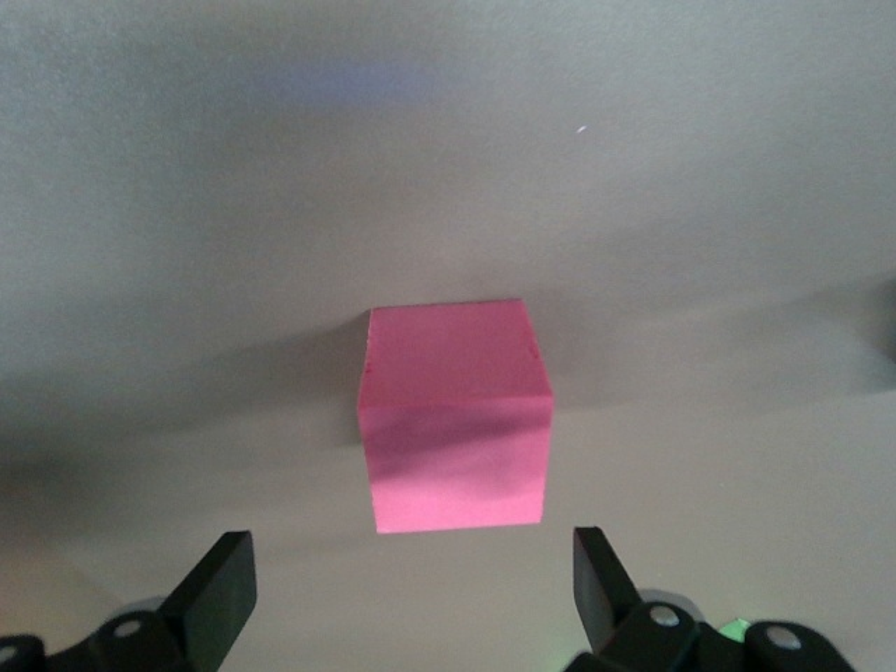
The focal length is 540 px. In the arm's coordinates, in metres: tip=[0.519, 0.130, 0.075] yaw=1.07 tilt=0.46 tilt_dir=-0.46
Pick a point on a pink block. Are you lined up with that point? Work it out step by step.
Pink block: at (455, 433)
Going straight down, the gripper lands at: (416, 489)
Error right in the image ≈ 0.013 m
Error up in the image ≈ 0.024 m
Image right, in the arm's axes = (cos(yaw), sin(yaw)) = (cos(1.07), sin(1.07)) = (0.480, 0.877)
Image up, in the arm's axes = (-sin(yaw), cos(yaw)) = (-0.877, 0.480)
Move = error right × image right + error up × image up = 0.013 × (0.480, 0.877) + 0.024 × (-0.877, 0.480) = (-0.015, 0.023) m
Goal = tip + move = (0.519, 0.130) + (-0.015, 0.023) = (0.504, 0.153) m
Length of the move = √((-0.015)² + 0.023²) = 0.027 m
Lined up (within 0.02 m)? 0.027 ≥ 0.02, so no
